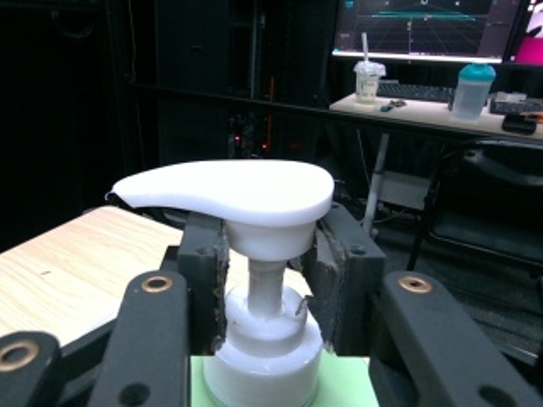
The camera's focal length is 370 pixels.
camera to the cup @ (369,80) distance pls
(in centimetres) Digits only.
122.8
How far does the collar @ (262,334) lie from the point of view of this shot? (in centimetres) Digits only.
11.4
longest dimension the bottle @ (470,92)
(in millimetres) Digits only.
145
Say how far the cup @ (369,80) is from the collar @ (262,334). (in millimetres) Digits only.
1281
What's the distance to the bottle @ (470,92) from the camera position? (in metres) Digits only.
1.035
